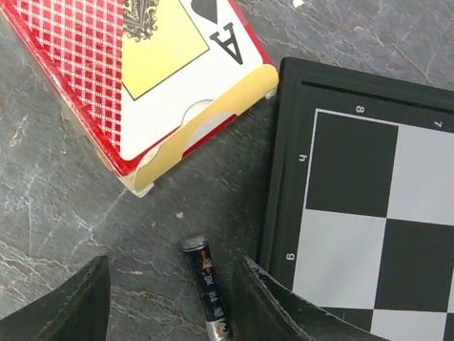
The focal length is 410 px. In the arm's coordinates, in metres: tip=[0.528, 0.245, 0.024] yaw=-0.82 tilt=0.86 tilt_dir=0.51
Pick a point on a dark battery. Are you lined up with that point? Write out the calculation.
Dark battery: pixel (196, 245)
Going straight down, the gripper lands at: (164, 259)
Gap right in the picture ≈ 0.010 m
Gap up in the picture ≈ 0.005 m
Picture right, in the arm's axes = (cos(yaw), sin(yaw)) = (cos(-0.82), sin(-0.82)) = (0.682, -0.731)
Picture up, in the arm's axes = (-sin(yaw), cos(yaw)) = (0.731, 0.682)
Move = gap right × picture right + gap up × picture up = 0.010 × (0.682, -0.731) + 0.005 × (0.731, 0.682) = (0.010, -0.004) m
Goal = tip + move = (0.528, 0.245) + (0.010, -0.004) = (0.538, 0.241) m
Length of the move = √(0.010² + (-0.004)²) = 0.011 m
Lined up (within 0.02 m)? 0.011 < 0.02, so yes
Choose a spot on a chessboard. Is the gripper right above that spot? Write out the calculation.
Chessboard: pixel (423, 229)
Going straight down, the gripper lands at: (164, 259)
Gap right in the picture ≈ 0.099 m
Gap up in the picture ≈ 0.011 m
Picture right, in the arm's axes = (cos(yaw), sin(yaw)) = (cos(-0.82), sin(-0.82)) = (0.682, -0.731)
Picture up, in the arm's axes = (-sin(yaw), cos(yaw)) = (0.731, 0.682)
Move = gap right × picture right + gap up × picture up = 0.099 × (0.682, -0.731) + 0.011 × (0.731, 0.682) = (0.076, -0.065) m
Goal = tip + move = (0.528, 0.245) + (0.076, -0.065) = (0.604, 0.180) m
Length of the move = √(0.076² + (-0.065)²) = 0.100 m
Lined up (within 0.02 m)? 0.100 ≥ 0.02, so no
